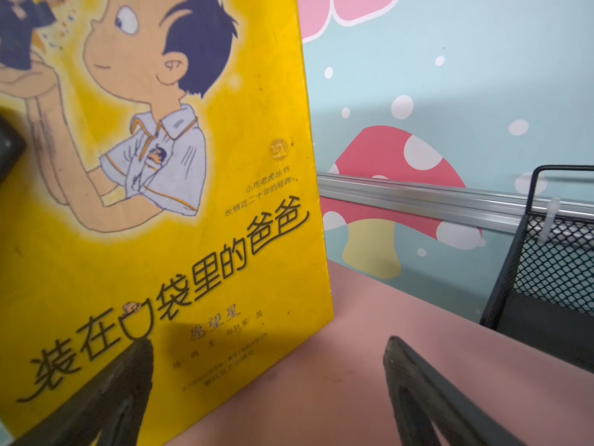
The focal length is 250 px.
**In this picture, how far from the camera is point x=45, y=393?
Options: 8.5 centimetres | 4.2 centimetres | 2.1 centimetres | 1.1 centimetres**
8.5 centimetres

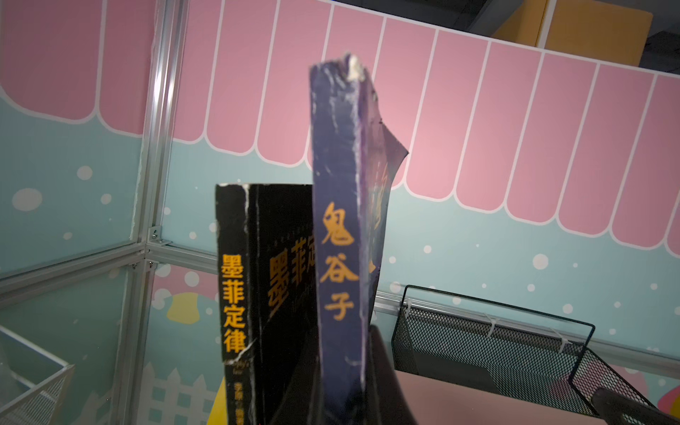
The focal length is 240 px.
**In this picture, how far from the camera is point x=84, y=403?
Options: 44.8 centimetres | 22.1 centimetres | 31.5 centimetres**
44.8 centimetres

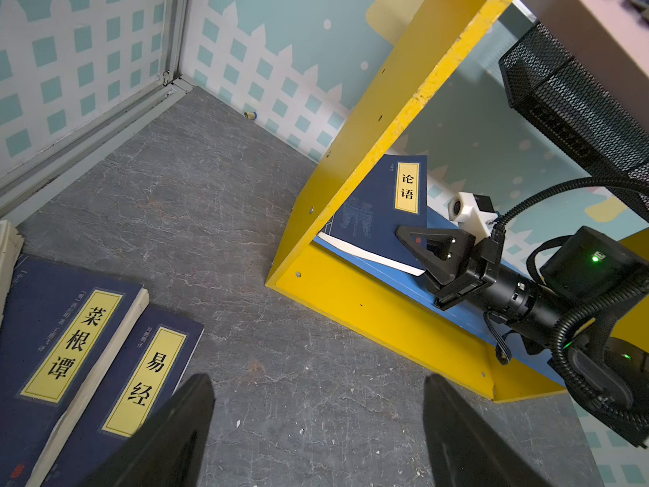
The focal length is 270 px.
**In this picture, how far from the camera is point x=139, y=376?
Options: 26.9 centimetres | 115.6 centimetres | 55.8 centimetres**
26.9 centimetres

